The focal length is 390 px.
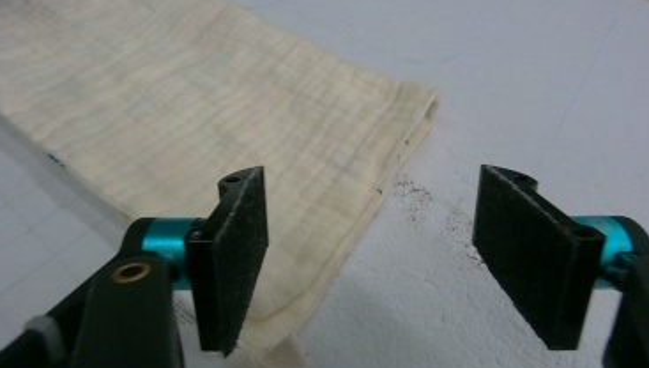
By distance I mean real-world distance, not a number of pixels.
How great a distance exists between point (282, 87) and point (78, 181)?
11.1 centimetres

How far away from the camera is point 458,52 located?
0.246 m

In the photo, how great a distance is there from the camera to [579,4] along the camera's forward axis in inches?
11.44

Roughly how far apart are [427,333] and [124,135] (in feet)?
0.549

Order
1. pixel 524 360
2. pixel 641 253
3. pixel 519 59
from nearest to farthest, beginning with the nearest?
pixel 641 253
pixel 524 360
pixel 519 59

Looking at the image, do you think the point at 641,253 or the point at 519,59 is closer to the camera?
the point at 641,253

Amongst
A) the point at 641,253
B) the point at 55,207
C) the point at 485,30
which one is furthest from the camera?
the point at 485,30

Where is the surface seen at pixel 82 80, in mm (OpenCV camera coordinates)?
(-138, -59, 220)

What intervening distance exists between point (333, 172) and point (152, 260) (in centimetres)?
11.9

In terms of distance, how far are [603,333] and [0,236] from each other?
0.235 metres

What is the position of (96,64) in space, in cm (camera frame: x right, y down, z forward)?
(-13.6, -7.1, 23.0)

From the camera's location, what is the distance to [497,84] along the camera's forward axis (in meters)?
0.226

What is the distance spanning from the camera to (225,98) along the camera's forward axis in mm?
213

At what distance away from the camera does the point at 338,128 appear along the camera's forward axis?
0.200 m

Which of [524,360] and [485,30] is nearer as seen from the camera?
[524,360]

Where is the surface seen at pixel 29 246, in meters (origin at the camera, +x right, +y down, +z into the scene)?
(-0.117, 0.025, 0.154)

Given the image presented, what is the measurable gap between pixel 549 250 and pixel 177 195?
0.146 meters

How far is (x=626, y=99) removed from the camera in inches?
8.65

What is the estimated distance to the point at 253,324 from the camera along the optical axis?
136 millimetres

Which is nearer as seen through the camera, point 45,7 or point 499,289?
point 499,289

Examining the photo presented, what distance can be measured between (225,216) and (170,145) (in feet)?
0.416

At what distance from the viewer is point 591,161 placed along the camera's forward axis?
18.9cm

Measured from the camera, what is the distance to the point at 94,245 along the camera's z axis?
0.156m
